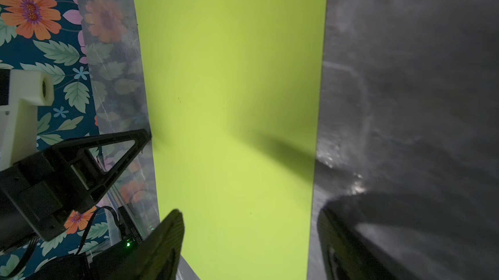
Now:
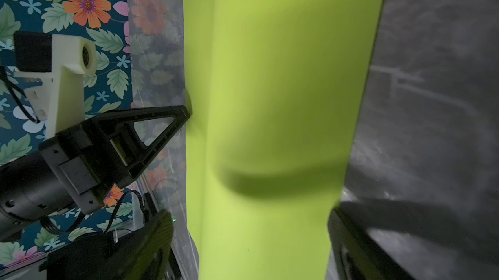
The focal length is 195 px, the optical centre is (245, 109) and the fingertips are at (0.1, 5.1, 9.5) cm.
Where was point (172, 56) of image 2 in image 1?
[136, 63]
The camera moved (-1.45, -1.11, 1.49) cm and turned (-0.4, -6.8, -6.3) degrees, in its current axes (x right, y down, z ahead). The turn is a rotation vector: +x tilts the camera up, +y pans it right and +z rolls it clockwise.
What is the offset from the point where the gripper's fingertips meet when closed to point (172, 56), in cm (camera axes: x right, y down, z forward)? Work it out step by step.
Match in image 1: (136, 63)
Lens distortion: small
Corrected for the turn = (136, 63) rotated by (0.4, 6.8, 6.3) degrees = (170, 54)
Disparity in x = 170 − 172 = -2 px, too small to triangulate
Depth by eye ≈ 23.1 cm
Right of the camera ≈ -8.7 cm
Down from the camera ≈ -5.9 cm
Offset = (right, down, depth) − fingertips = (-8.7, -5.9, 23.1) − (0.1, 5.1, 9.5) = (-8.8, -11.0, 13.6) cm
Between the fingers? no
